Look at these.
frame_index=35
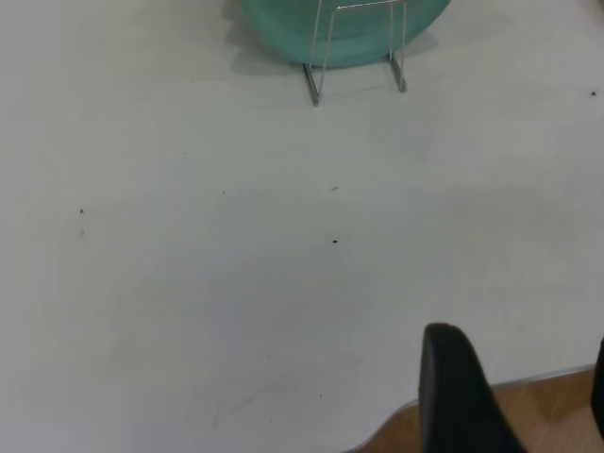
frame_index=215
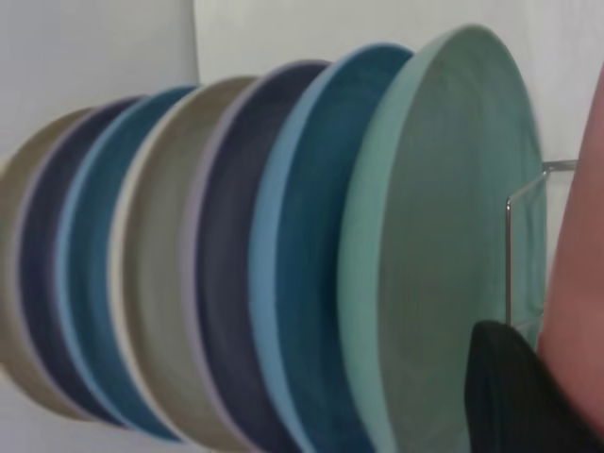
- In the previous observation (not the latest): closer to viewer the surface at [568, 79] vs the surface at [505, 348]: The surface at [505, 348].
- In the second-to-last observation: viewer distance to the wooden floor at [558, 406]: 42.5 centimetres.
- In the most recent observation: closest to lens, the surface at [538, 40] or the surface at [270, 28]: The surface at [538, 40].
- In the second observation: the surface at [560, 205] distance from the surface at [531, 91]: 7.0 centimetres.
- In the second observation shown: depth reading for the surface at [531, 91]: 34.7 centimetres.
